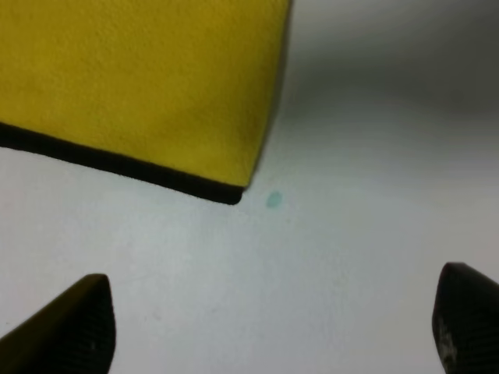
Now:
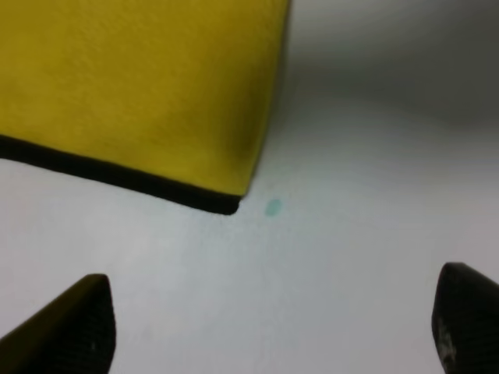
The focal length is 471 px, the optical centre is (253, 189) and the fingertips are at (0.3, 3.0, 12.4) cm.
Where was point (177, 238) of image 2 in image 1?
[183, 227]
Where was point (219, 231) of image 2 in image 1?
[223, 222]
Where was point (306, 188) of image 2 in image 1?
[305, 181]
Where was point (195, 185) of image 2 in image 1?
[201, 177]
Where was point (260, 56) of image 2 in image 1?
[262, 57]
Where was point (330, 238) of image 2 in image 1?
[328, 230]
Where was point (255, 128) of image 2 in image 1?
[258, 124]
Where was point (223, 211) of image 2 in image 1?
[227, 201]
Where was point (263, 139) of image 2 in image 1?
[265, 134]
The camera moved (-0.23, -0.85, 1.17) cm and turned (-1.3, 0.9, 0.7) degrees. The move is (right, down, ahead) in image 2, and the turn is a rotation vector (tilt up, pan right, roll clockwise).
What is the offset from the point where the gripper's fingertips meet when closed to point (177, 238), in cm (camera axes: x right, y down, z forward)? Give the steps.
Match in image 1: (183, 227)
Lens distortion: small
Corrected for the turn = (183, 227) rotated by (1.3, -0.9, -0.7) degrees = (176, 217)
Shift in y = 217 − 238 = -21 px
Pixels from centre = 217 − 189 = 28 px
Depth = (focal length × move down − pixels from centre × move ahead) / shift = (471 × (-0.85) − 28 × 1.17) / (-21) = (-400.35 − 32.76) / (-21) = -433.11 / (-21) = 20.6 cm
Right of the camera = (x − centre x) × depth / focal length = (177 − 253) × 20.6 / 471 = -3.3 cm
Down from the camera = (y − centre y) × depth / focal length = (238 − 189) × 20.6 / 471 = 2.1 cm
From the fingertips = (right, down, depth) − fingertips = (-3.3, 2.1, 20.6) − (0.3, 3.0, 12.4) = (-3.6, -0.9, 8.2) cm
If I closed now, would that point be between the fingertips? no
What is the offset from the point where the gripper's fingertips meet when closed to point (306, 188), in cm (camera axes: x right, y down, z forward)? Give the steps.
Match in image 1: (305, 181)
Lens distortion: small
Corrected for the turn = (305, 181) rotated by (1.3, -0.9, -0.7) degrees = (297, 170)
Shift in y = 170 − 188 = -18 px
Pixels from centre = 170 − 189 = -19 px
Depth = (focal length × move down − pixels from centre × move ahead) / shift = (471 × (-0.85) − (-19) × 1.17) / (-18) = (-400.35 − (-22.23)) / (-18) = -378.12 / (-18) = 21.0 cm
Right of the camera = (x − centre x) × depth / focal length = (306 − 253) × 21.0 / 471 = 2.4 cm
Down from the camera = (y − centre y) × depth / focal length = (188 − 189) × 21.0 / 471 = 0.0 cm
From the fingertips = (right, down, depth) − fingertips = (2.4, 0.0, 21.0) − (0.3, 3.0, 12.4) = (2.1, -3.0, 8.6) cm
If I closed now, would that point be between the fingertips? no
